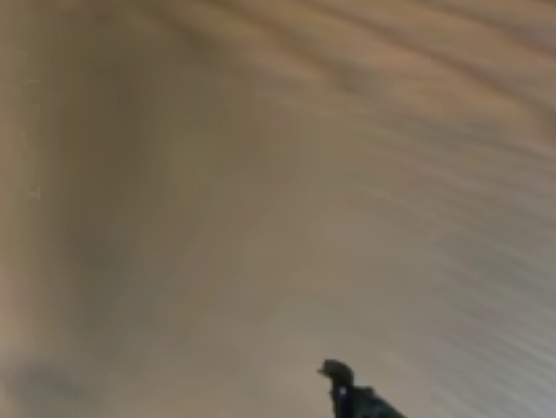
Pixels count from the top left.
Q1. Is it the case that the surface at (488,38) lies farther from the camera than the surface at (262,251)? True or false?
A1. false

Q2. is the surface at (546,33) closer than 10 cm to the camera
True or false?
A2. false

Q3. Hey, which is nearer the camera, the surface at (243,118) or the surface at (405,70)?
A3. the surface at (405,70)

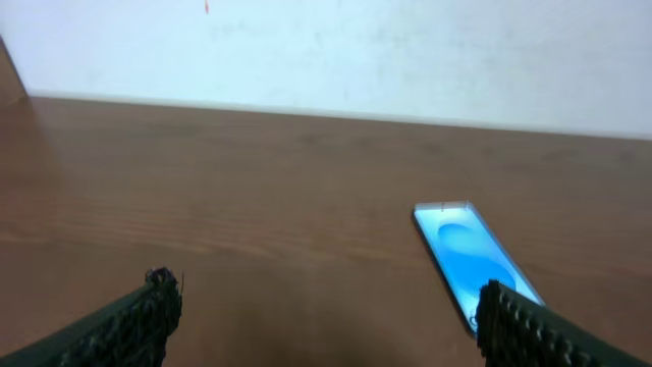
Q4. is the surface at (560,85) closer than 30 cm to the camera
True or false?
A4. false

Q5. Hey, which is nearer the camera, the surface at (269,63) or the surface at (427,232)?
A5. the surface at (427,232)

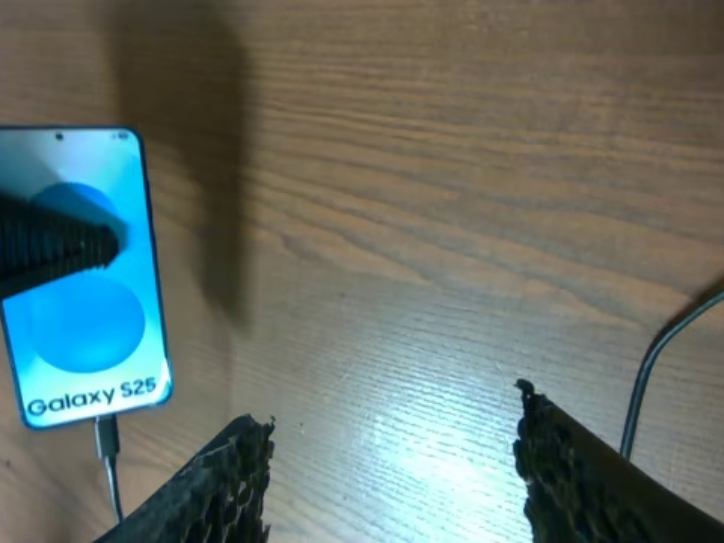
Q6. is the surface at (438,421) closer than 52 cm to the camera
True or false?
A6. true

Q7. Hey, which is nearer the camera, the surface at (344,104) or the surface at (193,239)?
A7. the surface at (344,104)

